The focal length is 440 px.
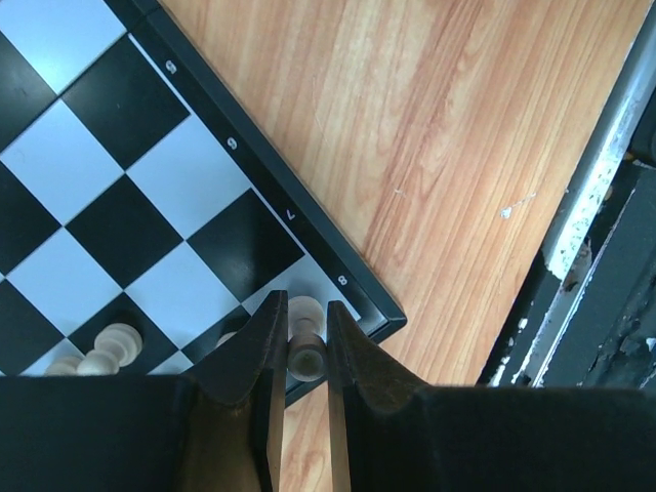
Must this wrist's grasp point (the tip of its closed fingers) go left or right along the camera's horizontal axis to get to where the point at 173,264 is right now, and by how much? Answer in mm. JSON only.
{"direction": "left", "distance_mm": 51}

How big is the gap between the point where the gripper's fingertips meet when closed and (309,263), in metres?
0.020

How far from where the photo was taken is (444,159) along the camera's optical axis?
172mm

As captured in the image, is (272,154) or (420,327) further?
(420,327)

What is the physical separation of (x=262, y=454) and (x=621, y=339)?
7.40 inches

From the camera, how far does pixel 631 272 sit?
0.617 ft

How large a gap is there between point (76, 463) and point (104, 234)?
14.5cm

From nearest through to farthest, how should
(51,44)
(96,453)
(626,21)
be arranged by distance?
(96,453), (51,44), (626,21)

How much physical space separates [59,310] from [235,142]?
9.4 centimetres

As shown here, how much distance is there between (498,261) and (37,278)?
18.1 centimetres

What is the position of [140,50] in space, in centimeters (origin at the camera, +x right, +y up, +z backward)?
(-6.2, 6.5, -14.3)

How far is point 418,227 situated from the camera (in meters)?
0.179

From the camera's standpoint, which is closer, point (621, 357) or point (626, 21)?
point (626, 21)

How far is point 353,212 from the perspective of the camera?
176 mm

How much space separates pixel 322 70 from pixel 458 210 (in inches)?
2.97

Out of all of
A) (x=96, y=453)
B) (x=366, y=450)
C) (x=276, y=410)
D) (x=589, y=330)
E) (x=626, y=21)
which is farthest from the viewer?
(x=589, y=330)

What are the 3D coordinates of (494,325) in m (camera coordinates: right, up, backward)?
(0.071, -0.034, -0.192)

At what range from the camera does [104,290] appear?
0.536 feet

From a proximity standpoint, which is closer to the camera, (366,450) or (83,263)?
(366,450)

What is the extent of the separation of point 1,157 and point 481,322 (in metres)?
0.195

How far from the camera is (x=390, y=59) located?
162mm

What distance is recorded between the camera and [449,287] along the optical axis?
18.6cm

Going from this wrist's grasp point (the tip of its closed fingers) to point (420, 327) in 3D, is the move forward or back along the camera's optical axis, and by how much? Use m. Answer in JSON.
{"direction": "forward", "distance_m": 0.042}

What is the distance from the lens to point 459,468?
0.030 meters

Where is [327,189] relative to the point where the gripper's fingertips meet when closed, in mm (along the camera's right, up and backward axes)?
(6, 42, -24)

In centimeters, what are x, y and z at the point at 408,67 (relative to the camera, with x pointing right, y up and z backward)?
(2.9, 6.5, -16.3)

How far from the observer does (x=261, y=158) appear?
0.154 m
